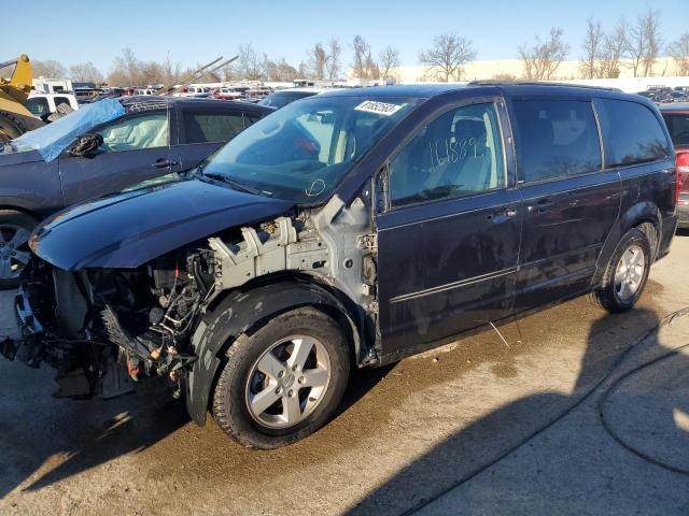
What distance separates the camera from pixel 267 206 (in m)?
3.04

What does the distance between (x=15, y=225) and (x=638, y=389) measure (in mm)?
5562

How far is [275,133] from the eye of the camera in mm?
4004

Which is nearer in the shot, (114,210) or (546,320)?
(114,210)

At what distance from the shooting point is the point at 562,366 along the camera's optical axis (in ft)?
13.3

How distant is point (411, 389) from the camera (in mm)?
3738

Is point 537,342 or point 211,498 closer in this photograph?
point 211,498

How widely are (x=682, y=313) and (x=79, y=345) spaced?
15.7 ft

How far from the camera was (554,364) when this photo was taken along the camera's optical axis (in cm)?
408

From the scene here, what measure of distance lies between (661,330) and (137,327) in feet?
13.2

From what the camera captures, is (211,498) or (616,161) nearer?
(211,498)

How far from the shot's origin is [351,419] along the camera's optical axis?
3410 millimetres

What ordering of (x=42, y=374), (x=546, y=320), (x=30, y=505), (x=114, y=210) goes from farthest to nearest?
1. (x=546, y=320)
2. (x=42, y=374)
3. (x=114, y=210)
4. (x=30, y=505)

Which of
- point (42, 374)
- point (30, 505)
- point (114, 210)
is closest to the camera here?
point (30, 505)

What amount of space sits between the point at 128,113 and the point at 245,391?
14.1ft

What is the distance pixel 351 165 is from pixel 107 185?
142 inches

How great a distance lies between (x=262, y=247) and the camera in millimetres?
2895

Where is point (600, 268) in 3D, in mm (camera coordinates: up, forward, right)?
(-80, 4500, 2003)

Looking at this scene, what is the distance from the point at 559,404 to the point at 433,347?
2.76 feet

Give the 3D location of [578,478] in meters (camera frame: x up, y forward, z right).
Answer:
(-1.10, 2.85, 1.16)

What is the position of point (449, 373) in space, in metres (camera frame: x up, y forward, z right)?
(-0.80, 3.95, 0.72)

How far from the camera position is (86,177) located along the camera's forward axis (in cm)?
573

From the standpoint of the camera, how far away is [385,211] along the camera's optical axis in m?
3.19
